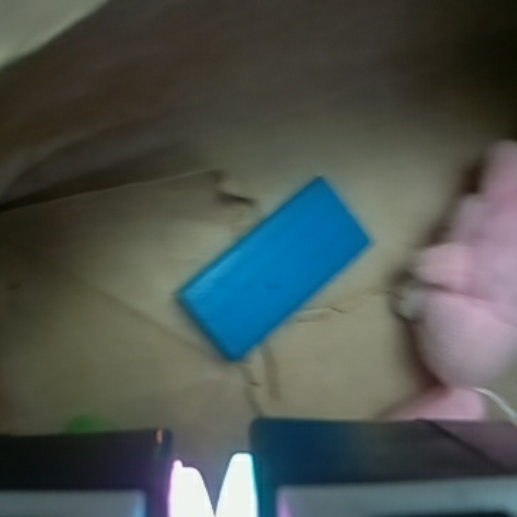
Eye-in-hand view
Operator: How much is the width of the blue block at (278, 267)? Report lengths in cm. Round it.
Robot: roughly 3cm
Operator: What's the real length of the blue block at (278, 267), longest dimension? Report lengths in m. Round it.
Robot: roughly 0.06m
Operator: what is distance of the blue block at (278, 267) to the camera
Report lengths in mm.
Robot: roughly 158mm
